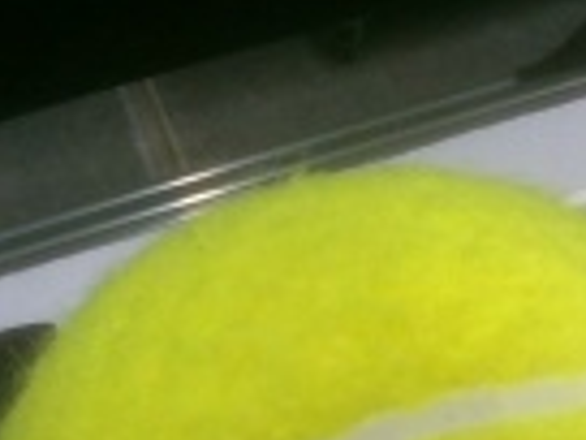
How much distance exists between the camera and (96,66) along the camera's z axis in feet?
3.788

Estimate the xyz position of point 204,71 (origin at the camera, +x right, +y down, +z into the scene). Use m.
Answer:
(-0.137, -0.226, 1.482)

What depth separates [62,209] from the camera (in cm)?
128.6

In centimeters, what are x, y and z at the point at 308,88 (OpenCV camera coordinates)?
(2.3, -19.5, 145.1)

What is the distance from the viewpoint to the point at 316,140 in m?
1.365

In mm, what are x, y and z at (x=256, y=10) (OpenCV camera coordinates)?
(-45, -253, 1183)

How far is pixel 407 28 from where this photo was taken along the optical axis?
5.084 ft

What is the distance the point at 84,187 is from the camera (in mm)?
1311

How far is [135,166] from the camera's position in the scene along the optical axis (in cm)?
134.0

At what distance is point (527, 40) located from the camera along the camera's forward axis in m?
1.519

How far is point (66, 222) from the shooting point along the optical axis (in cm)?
126.0

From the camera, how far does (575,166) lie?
29.1cm

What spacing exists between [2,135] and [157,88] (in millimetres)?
242
